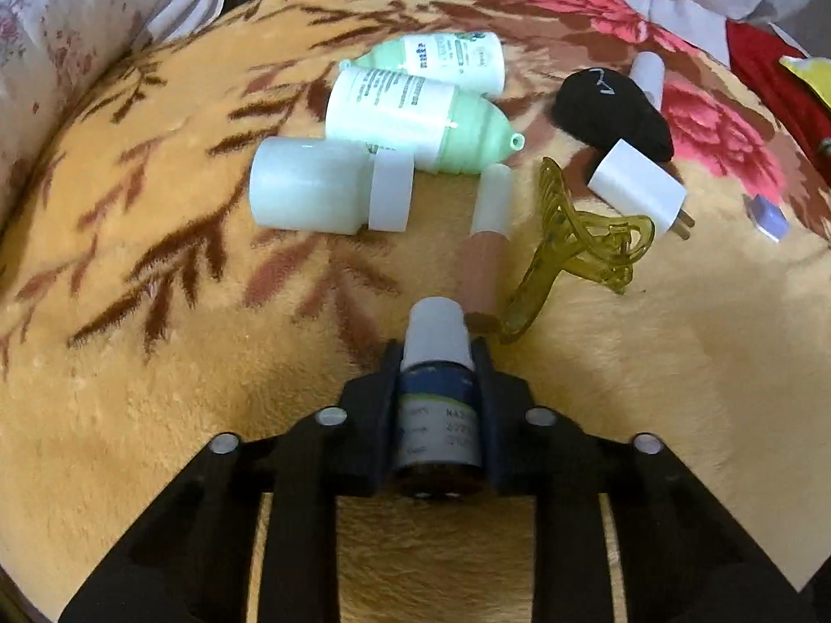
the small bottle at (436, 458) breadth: 0.8 in
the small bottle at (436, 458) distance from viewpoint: 2.9 in
